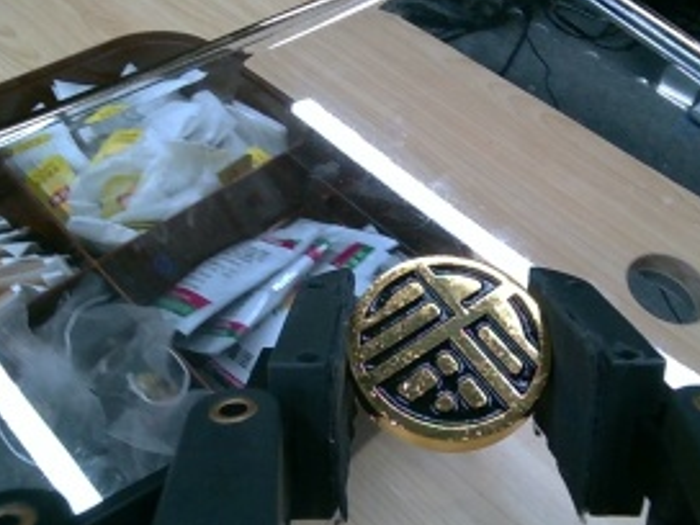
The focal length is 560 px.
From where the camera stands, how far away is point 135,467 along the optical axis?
197 millimetres

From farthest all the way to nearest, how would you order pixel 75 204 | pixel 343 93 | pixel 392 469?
pixel 343 93
pixel 75 204
pixel 392 469

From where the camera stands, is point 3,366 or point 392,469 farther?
point 392,469

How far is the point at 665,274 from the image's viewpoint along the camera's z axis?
32.0 centimetres

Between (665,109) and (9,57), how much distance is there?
4.903 ft

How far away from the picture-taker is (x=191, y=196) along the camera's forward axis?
0.896ft

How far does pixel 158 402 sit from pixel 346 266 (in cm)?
10.0

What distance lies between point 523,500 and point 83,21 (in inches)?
17.95

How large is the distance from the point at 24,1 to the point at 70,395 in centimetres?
39.0

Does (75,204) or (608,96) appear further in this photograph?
(608,96)

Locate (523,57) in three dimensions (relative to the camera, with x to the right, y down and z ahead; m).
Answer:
(0.486, -0.571, 1.534)

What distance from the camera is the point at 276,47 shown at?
1.444ft

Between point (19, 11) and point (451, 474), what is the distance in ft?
1.525

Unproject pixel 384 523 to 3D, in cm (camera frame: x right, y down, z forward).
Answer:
(1.5, 11.1, 23.5)

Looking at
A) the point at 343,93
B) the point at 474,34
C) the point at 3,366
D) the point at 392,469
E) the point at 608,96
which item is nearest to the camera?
the point at 3,366

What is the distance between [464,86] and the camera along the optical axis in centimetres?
42.1

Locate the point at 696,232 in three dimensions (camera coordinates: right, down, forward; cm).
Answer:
(22.0, -1.9, 33.8)

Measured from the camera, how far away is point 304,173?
0.307m

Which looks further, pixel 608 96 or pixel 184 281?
pixel 608 96

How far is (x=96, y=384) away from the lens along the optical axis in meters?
0.212

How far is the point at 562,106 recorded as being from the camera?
1.414m

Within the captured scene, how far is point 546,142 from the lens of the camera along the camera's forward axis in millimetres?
385

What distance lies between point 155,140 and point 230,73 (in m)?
0.067
